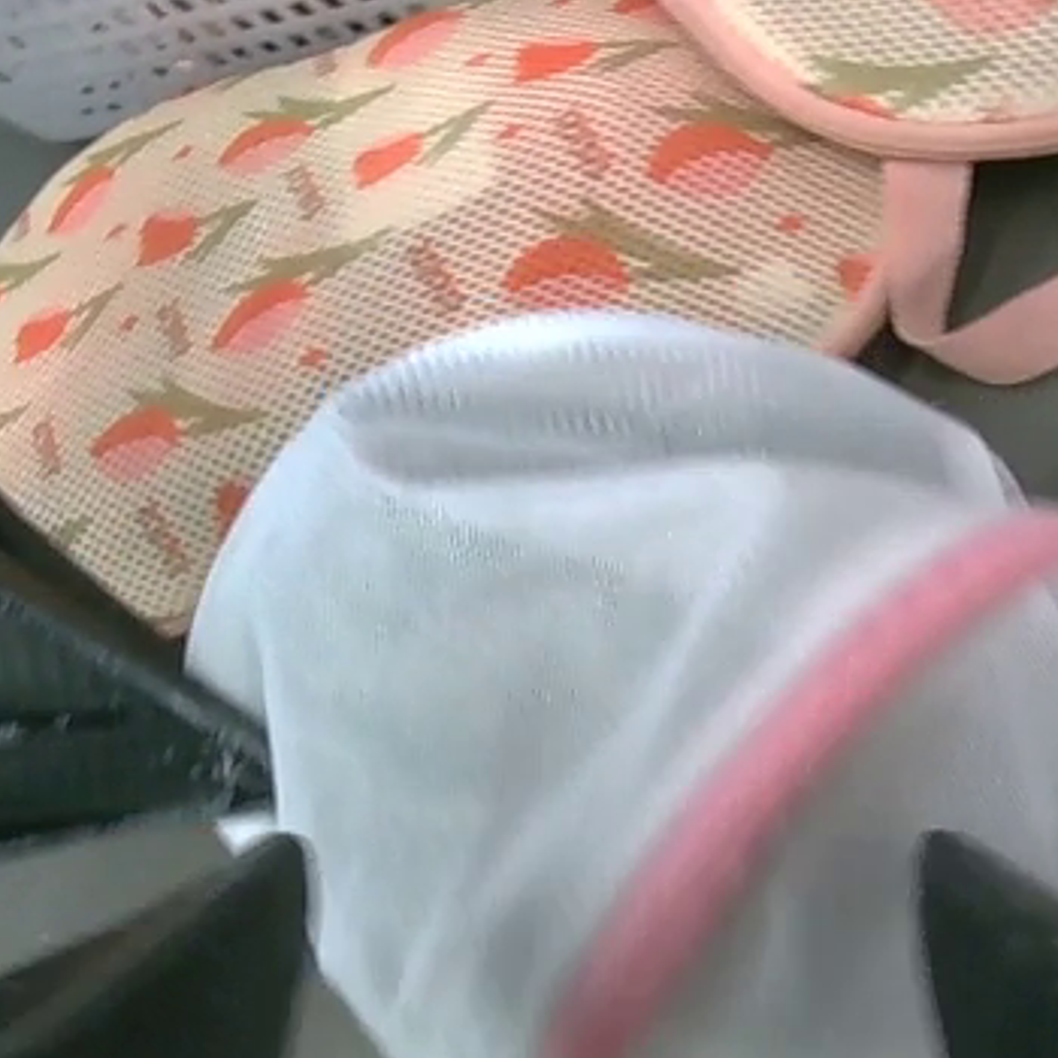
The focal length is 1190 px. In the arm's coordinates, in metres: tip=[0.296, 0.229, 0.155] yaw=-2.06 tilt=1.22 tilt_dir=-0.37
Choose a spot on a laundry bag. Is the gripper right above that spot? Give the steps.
Laundry bag: pixel (530, 146)
Spot straight below the gripper: (622, 866)
Offset right in the picture: about -0.049 m
Offset up in the picture: about 0.198 m
Picture right, in the arm's axes = (cos(yaw), sin(yaw)) = (cos(-2.06), sin(-2.06)) = (-0.470, -0.883)
Picture up, in the arm's axes = (-sin(yaw), cos(yaw)) = (0.883, -0.470)
Move = offset right * picture right + offset up * picture up = -0.049 * (-0.470, -0.883) + 0.198 * (0.883, -0.470) = (0.198, -0.050) m
Target = tip + move = (0.296, 0.229) + (0.198, -0.050) = (0.494, 0.179) m
Distance to move = sqrt(0.198^2 + (-0.050)^2) = 0.204 m
Lined up (within 0.02 m)? 0.204 >= 0.02, so no
